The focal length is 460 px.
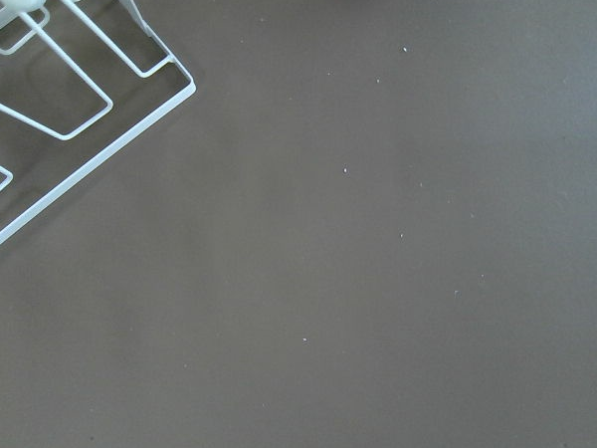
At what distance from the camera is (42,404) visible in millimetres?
323

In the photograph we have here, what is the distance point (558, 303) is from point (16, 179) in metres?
0.42

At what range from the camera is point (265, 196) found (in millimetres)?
349

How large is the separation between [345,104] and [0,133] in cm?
25.6

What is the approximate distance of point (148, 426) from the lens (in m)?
0.33

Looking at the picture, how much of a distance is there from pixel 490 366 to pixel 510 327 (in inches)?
1.36

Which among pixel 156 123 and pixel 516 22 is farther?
pixel 516 22

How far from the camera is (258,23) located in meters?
0.36

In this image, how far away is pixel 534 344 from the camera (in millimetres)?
353

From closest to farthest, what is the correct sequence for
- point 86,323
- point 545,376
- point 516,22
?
point 86,323
point 545,376
point 516,22

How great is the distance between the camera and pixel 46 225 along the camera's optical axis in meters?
0.34

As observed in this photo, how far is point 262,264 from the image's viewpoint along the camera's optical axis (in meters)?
0.34

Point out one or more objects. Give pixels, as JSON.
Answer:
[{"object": "wire rack", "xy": [88, 124]}]

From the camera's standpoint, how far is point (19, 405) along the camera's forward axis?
1.056 ft

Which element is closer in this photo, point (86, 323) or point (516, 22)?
point (86, 323)

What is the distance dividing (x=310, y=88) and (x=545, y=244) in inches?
8.70

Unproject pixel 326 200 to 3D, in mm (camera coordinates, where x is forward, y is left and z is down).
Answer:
(352, -22, -18)

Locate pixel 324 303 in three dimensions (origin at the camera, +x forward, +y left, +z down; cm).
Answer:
(34.4, -2.0, 5.9)
